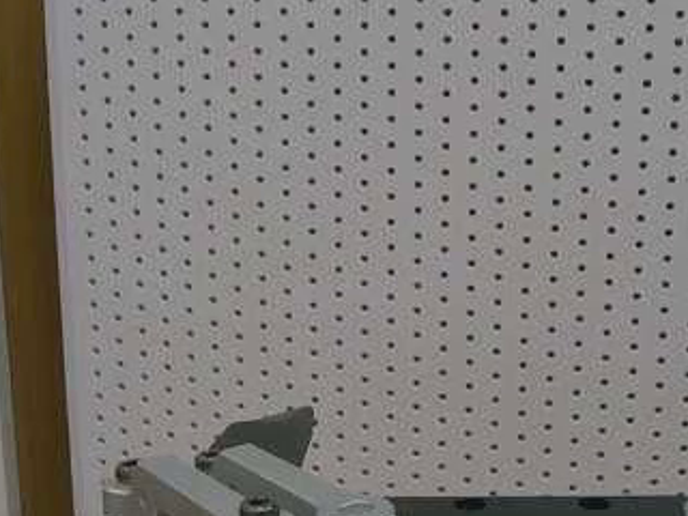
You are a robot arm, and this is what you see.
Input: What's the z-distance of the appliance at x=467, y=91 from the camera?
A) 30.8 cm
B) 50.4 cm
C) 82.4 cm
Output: B
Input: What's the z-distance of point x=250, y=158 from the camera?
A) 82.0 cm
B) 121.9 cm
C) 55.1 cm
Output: C
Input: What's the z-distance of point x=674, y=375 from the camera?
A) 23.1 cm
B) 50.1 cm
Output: B
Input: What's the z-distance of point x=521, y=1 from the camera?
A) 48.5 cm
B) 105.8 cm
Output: A
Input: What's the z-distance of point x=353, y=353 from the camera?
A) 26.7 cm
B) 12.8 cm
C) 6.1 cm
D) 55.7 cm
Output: D
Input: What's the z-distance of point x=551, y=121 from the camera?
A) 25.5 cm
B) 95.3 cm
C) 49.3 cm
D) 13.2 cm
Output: C
